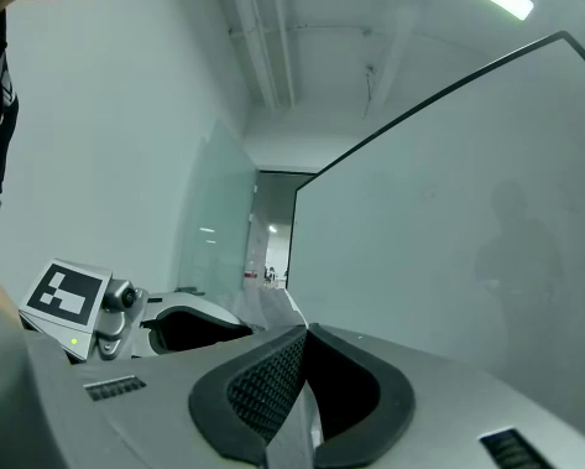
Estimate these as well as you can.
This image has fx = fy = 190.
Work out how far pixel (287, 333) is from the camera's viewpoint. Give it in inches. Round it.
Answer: 4
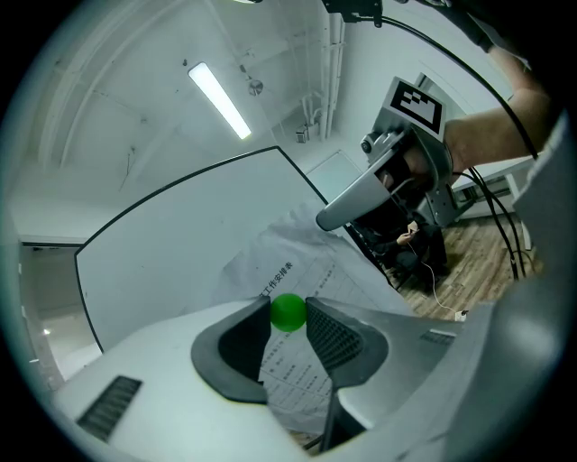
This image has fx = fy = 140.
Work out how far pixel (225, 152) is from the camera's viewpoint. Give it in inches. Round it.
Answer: 95
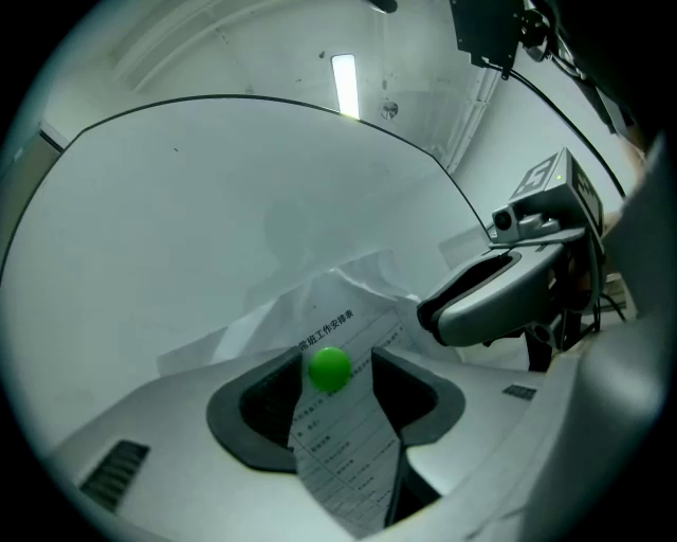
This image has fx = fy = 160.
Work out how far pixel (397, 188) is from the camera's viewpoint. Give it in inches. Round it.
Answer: 10
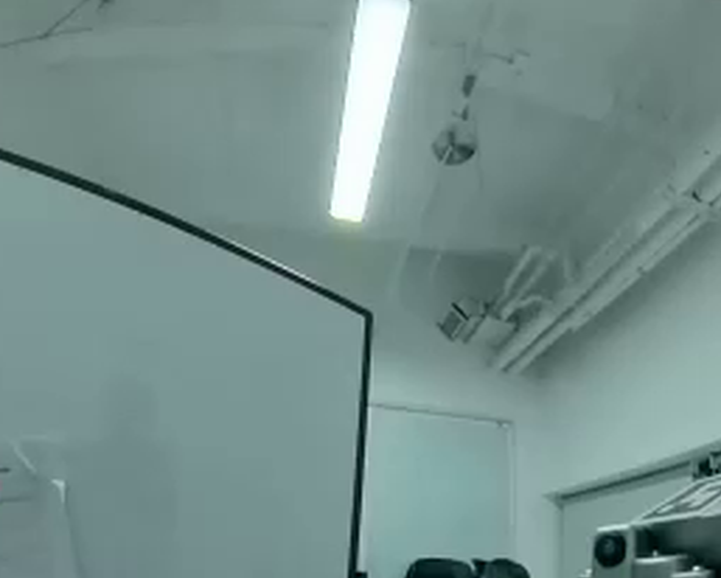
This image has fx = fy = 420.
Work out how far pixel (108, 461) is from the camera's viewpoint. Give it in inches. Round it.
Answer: 19
